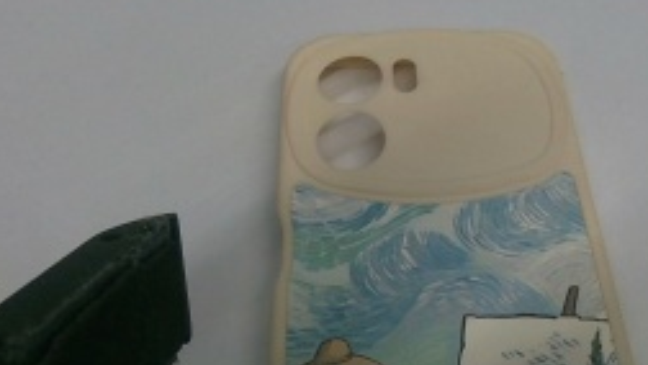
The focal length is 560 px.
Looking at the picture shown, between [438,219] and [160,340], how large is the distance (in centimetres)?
7.6

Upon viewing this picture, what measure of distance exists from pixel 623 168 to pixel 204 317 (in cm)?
12.3

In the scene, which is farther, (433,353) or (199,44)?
(199,44)

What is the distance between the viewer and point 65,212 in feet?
0.54

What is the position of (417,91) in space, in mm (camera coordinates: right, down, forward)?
(27, -26, 159)

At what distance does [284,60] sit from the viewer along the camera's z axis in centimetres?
18.6

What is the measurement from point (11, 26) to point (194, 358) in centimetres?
13.6

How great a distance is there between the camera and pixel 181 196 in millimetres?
164

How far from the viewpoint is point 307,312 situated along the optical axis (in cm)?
13.0

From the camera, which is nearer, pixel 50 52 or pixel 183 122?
pixel 183 122

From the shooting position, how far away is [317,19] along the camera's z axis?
0.19m

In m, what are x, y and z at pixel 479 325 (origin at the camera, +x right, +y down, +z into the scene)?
(0.036, 0.033, 0.123)

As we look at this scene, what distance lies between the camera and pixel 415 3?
19.4 cm

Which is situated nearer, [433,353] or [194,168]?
[433,353]

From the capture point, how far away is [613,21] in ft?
0.60

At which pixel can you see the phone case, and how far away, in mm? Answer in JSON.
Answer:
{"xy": [448, 314], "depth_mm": 125}

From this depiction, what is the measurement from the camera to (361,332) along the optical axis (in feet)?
0.41

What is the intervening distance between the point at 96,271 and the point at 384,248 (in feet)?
0.24
